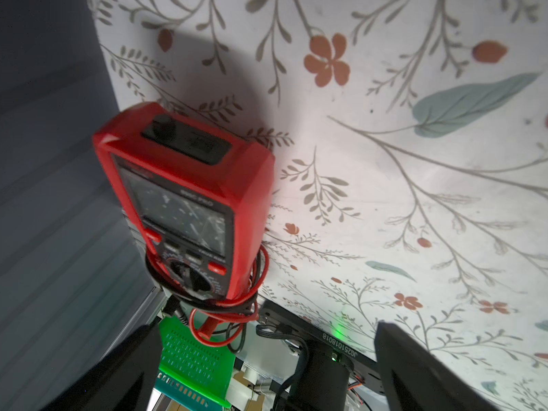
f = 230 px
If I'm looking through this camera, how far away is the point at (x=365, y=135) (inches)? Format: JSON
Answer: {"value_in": 4.1}
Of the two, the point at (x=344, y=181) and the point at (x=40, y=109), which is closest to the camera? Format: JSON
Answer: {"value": "point at (x=344, y=181)"}
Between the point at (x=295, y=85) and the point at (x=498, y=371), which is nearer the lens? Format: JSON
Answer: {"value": "point at (x=295, y=85)"}
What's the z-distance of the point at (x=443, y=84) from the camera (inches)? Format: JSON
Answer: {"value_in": 3.3}
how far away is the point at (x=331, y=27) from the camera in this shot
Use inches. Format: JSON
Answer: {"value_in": 3.3}
